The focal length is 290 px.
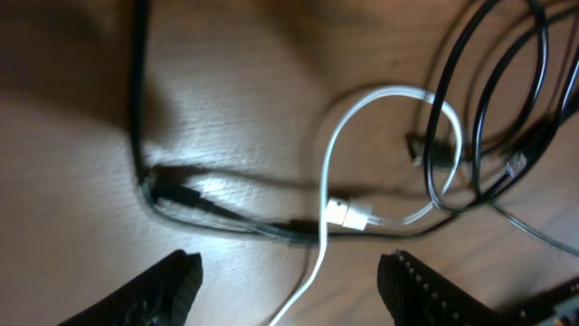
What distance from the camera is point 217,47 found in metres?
0.10

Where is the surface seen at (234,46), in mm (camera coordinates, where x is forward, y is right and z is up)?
(105, -21, 42)

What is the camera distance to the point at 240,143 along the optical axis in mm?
125

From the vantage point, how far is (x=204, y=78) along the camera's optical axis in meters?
0.11

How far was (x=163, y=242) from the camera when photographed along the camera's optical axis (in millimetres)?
136

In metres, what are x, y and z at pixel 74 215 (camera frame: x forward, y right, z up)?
(0.114, -0.085, -0.020)

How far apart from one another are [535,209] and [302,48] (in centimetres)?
28.6

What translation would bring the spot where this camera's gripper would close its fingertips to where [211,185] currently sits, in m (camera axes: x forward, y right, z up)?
(0.035, -0.035, 0.024)

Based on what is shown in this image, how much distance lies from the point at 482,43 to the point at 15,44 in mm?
189

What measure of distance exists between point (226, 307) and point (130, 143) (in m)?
0.12

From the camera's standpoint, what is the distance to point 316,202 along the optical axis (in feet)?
0.53

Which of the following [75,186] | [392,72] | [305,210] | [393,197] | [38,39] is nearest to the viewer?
[38,39]

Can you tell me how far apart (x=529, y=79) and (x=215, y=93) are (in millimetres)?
185

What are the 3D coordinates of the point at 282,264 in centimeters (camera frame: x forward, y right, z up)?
(17.6, -0.6, -6.1)

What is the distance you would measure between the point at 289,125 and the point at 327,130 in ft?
0.06

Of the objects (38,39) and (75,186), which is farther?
(75,186)

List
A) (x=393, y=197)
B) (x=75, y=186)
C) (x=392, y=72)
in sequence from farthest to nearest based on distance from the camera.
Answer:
(x=393, y=197) → (x=392, y=72) → (x=75, y=186)

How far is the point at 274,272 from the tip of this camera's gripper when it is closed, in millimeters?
88

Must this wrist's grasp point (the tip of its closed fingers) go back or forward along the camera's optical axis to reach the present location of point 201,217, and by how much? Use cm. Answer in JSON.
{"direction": "forward", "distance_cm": 4.2}

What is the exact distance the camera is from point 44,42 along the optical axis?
0.280ft

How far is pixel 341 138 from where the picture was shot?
0.474ft

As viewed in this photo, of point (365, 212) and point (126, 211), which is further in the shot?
point (365, 212)

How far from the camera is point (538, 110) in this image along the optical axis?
0.19 m

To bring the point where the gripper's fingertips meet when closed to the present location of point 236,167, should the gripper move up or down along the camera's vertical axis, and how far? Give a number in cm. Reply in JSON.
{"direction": "up", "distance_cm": 3.2}

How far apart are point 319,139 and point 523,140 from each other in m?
0.16

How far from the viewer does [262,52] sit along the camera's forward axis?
110 millimetres

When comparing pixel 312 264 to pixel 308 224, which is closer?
pixel 308 224
